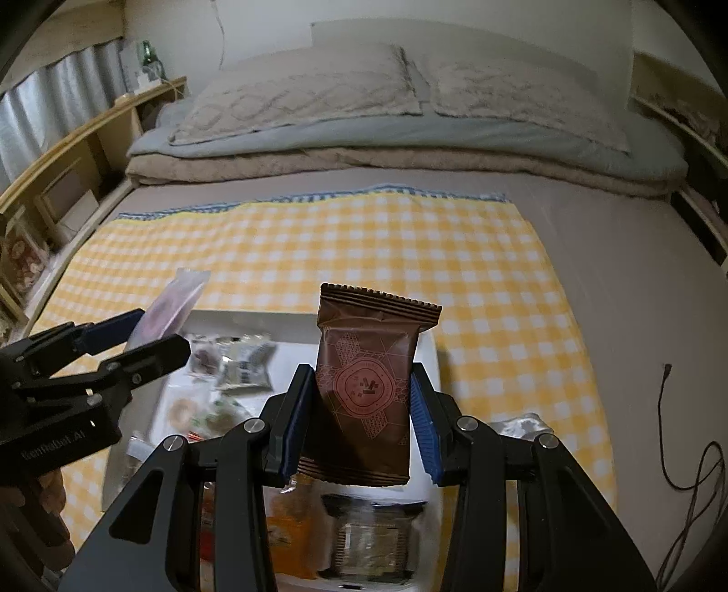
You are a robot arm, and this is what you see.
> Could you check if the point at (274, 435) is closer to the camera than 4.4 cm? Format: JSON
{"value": false}
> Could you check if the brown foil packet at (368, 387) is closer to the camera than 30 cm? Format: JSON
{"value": true}
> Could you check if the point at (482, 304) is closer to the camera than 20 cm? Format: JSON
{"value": false}
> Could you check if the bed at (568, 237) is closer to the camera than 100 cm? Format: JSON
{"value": true}
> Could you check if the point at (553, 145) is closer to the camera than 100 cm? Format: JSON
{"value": true}
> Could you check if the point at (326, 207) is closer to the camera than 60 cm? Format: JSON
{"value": true}
